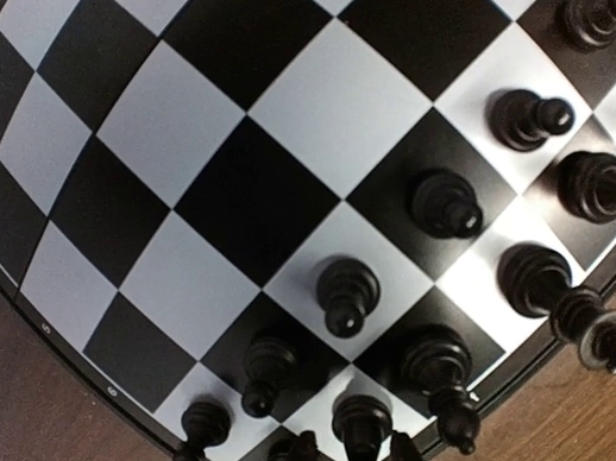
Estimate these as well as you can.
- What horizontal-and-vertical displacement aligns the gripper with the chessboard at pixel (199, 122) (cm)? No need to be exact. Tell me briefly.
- 4 cm left and 8 cm up, then it's aligned.
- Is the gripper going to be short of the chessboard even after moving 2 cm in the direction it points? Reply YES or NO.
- YES
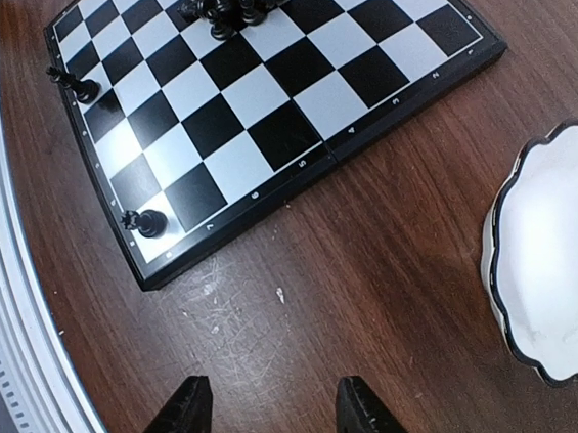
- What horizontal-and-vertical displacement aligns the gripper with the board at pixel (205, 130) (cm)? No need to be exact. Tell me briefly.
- 4 cm left and 5 cm up, then it's aligned.
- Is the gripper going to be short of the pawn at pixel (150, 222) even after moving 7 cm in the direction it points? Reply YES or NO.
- YES
